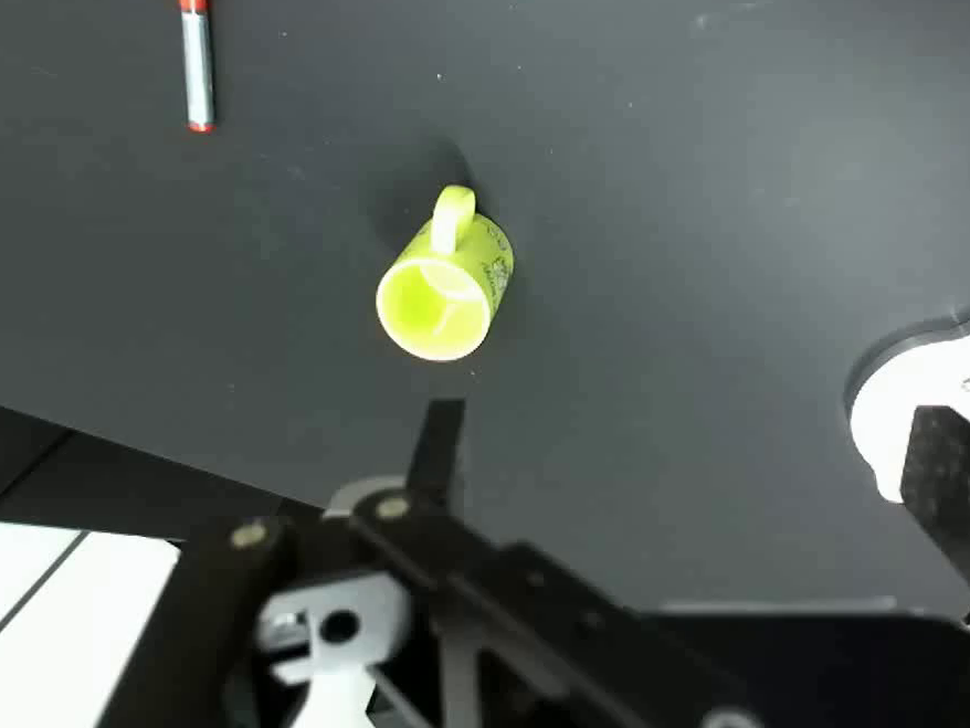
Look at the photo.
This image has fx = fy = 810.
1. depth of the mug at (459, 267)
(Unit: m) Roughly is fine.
0.58 metres
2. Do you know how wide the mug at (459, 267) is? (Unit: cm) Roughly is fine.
8 centimetres
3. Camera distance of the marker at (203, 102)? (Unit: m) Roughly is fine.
0.64 metres
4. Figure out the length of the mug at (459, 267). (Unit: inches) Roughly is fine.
5 inches
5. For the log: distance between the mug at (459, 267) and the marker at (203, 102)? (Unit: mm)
252 millimetres
